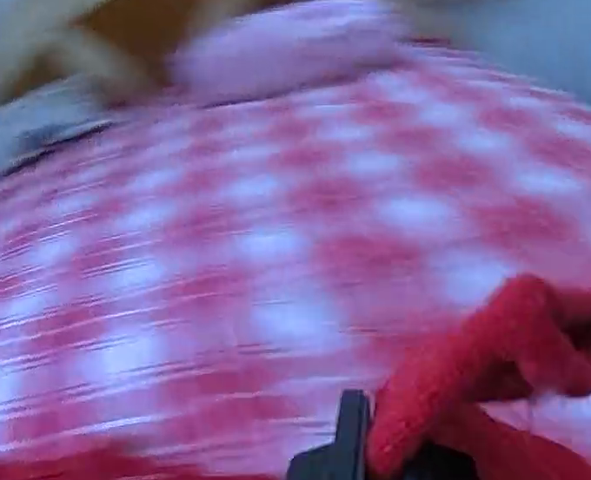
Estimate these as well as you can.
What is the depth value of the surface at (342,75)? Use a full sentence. In camera coordinates, the surface at (342,75) has a depth of 1234 millimeters.
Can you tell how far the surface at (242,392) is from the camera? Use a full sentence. The picture puts the surface at (242,392) at a depth of 395 millimeters.
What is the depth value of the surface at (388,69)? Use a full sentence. The surface at (388,69) has a depth from the camera of 1253 millimeters.
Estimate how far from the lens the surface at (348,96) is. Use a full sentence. The surface at (348,96) has a depth from the camera of 1081 millimeters.
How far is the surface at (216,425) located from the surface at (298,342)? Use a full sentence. In the real scene, the surface at (216,425) and the surface at (298,342) are separated by 102 millimeters, point to point.
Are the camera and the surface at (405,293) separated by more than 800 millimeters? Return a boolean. False
